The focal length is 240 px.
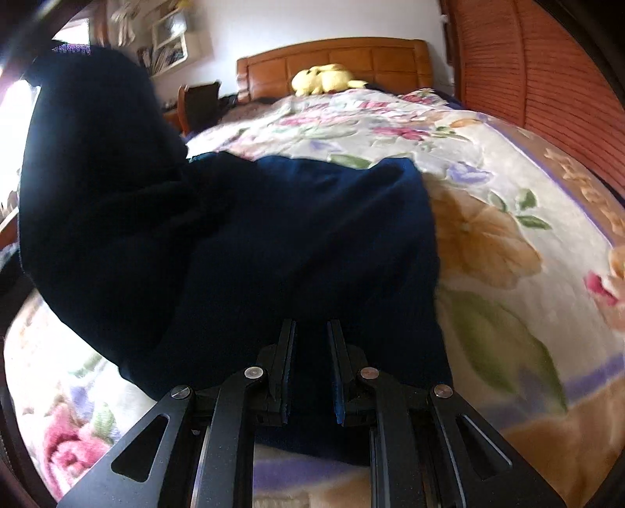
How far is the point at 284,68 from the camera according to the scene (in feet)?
4.291

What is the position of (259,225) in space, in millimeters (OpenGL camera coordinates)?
(-40, 31, -178)

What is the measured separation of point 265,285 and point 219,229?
0.071 metres

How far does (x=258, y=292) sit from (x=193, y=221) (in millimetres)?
83

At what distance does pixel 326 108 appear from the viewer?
39.00 inches

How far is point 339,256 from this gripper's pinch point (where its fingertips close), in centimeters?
5.0

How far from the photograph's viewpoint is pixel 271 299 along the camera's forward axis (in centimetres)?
13.0

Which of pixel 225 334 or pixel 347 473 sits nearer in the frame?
pixel 347 473

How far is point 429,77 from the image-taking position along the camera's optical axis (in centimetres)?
115.4

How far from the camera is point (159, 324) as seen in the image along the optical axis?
11.7 centimetres

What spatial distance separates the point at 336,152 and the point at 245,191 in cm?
24.4

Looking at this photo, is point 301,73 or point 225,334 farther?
point 301,73

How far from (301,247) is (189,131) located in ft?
4.501

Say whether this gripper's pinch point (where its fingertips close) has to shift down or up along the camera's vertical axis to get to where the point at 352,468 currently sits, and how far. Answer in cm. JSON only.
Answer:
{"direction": "down", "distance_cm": 5.8}

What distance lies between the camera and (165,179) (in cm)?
15.1

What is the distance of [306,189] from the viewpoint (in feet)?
0.745

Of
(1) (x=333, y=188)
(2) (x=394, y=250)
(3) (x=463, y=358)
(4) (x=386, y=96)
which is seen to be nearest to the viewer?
(3) (x=463, y=358)

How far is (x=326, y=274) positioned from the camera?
0.464 feet

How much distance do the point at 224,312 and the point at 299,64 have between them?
1.860m

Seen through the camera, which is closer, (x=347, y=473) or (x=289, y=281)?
(x=347, y=473)

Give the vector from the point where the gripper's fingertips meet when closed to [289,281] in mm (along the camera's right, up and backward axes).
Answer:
(-14, 28, -7)

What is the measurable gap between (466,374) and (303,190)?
0.204 m

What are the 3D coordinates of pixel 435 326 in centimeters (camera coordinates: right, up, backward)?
(6.6, -3.2, -11.5)

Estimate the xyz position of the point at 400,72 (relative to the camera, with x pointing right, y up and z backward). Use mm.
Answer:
(608, 1333, -1183)

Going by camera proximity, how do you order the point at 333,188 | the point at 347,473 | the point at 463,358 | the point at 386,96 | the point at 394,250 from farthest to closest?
1. the point at 386,96
2. the point at 333,188
3. the point at 394,250
4. the point at 463,358
5. the point at 347,473

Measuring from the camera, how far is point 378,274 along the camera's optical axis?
0.461 ft

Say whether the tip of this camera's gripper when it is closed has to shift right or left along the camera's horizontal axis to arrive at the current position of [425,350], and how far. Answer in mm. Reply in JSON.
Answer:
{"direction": "right", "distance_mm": 56}
